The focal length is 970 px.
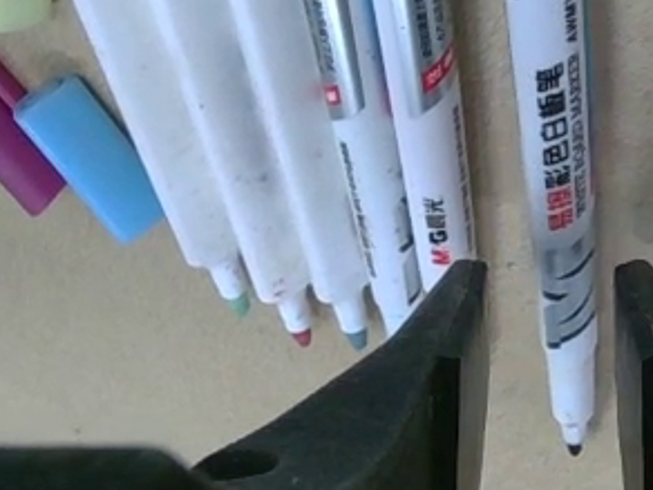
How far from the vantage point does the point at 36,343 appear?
0.27 m

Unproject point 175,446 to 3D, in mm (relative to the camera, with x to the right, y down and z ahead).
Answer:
(-38, 53, 277)

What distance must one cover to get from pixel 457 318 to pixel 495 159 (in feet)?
0.14

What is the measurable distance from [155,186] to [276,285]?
27 mm

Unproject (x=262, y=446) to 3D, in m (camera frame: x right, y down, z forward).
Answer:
(-0.005, 0.016, 0.084)

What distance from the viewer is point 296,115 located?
0.15 meters

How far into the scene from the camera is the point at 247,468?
0.08 metres

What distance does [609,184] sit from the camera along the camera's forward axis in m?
0.14

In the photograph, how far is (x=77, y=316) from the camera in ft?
0.81

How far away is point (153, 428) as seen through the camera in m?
0.28

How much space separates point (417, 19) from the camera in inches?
5.02

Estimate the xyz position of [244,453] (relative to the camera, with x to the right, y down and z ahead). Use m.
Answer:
(-0.006, 0.017, 0.083)

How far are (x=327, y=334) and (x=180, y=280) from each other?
0.110 feet

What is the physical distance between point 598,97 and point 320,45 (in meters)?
0.04

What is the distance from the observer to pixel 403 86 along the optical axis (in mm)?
136

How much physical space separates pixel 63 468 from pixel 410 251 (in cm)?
12.9

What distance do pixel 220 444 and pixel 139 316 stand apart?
48mm

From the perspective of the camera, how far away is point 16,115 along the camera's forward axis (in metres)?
0.18
